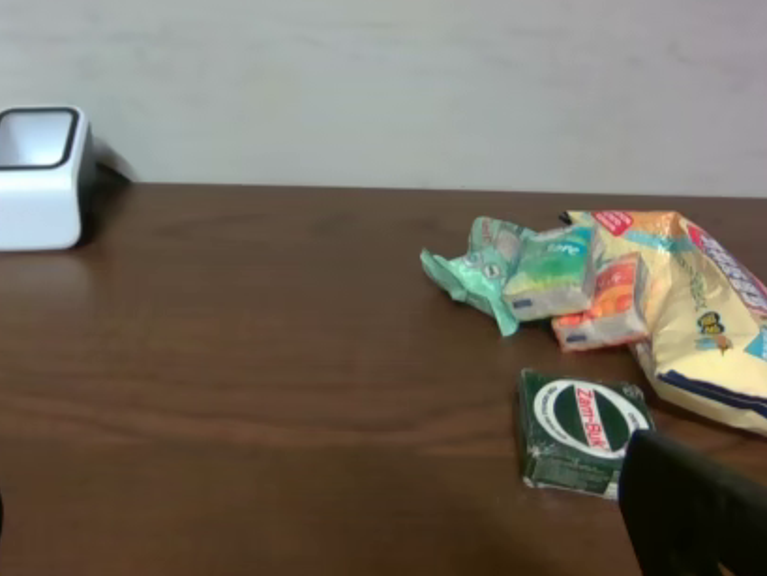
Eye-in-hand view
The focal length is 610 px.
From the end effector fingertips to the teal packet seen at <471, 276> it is 0.353m.
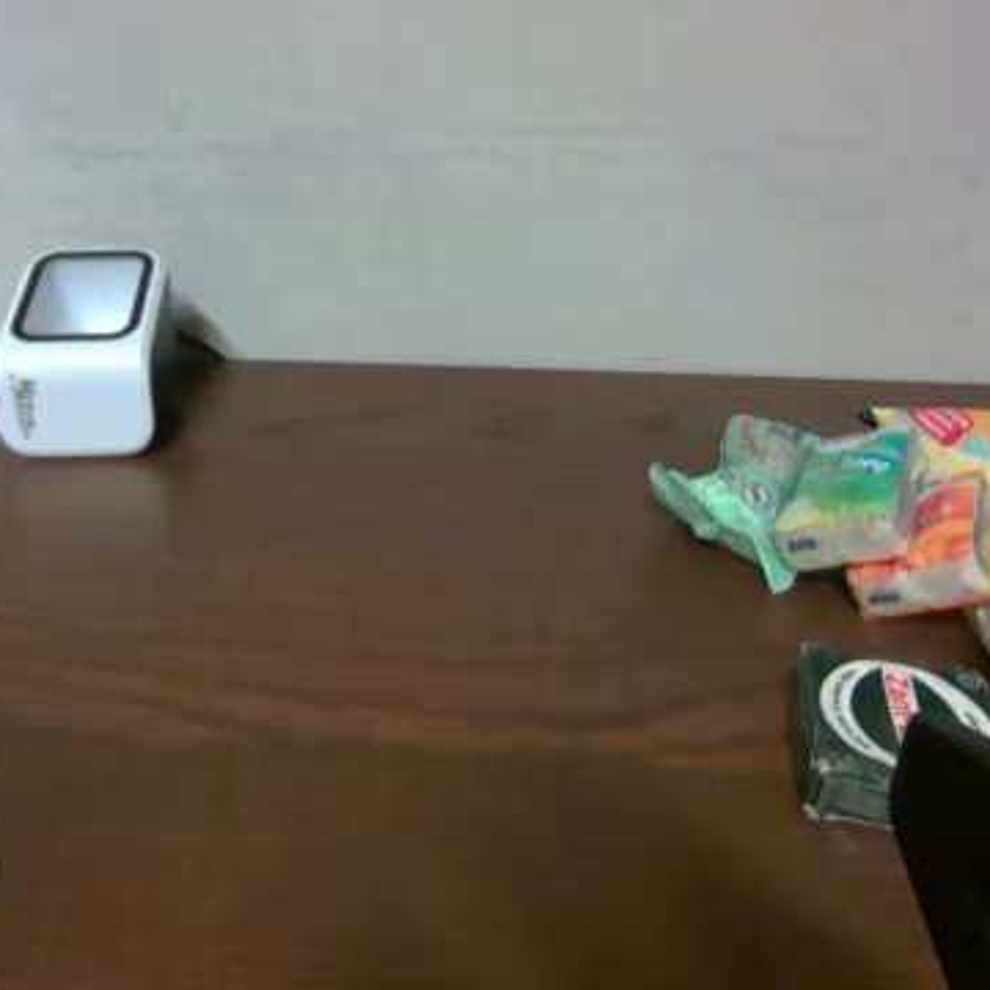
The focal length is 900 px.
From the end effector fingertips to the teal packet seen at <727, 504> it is 0.356m.
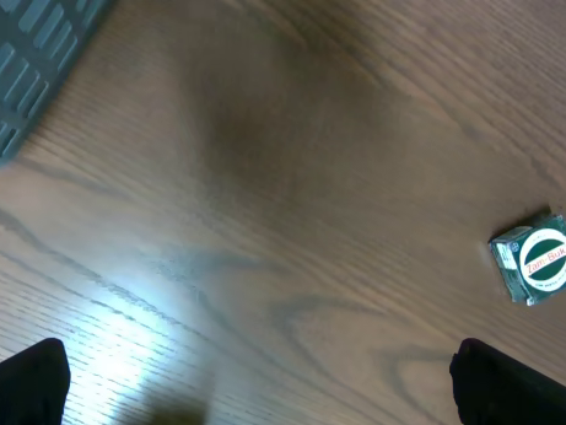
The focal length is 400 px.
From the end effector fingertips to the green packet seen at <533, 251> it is 0.354m.
